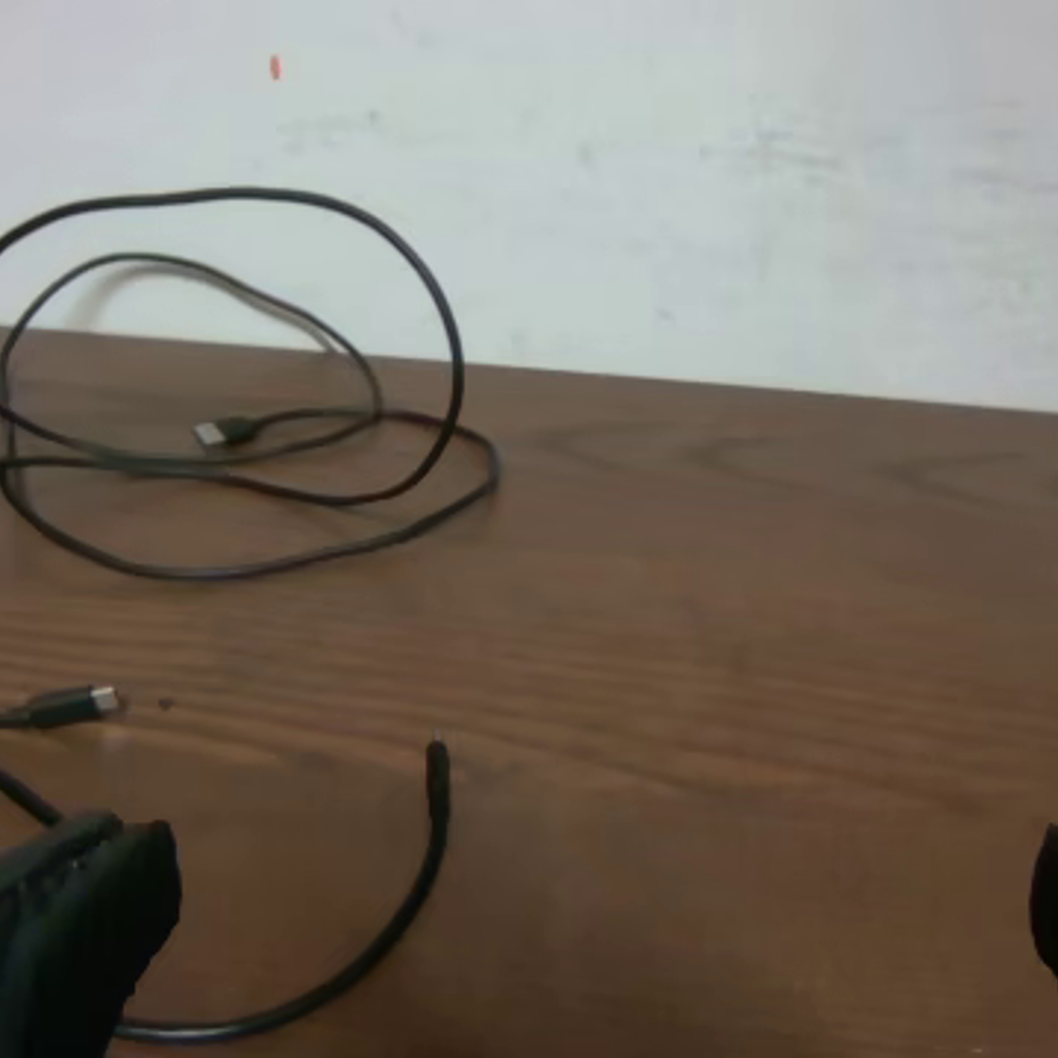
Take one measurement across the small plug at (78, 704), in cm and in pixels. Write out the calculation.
True span ≈ 3.2 cm
Opposite edges: (19, 715), (118, 698)
Apparent span = √((118 − 19)² + (715 − 698)²) = 100 px
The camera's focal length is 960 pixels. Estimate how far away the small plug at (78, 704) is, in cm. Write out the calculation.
Depth = focal length × true span ÷ apparent span = 960 × 3.2 ÷ 100 = 30.7 cm
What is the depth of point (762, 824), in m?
0.313
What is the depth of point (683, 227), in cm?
56.6
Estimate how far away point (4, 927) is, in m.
0.070
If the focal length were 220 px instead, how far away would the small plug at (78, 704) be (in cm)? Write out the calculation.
Depth = focal length × true span ÷ apparent span = 220 × 3.2 ÷ 100 = 7.0 cm
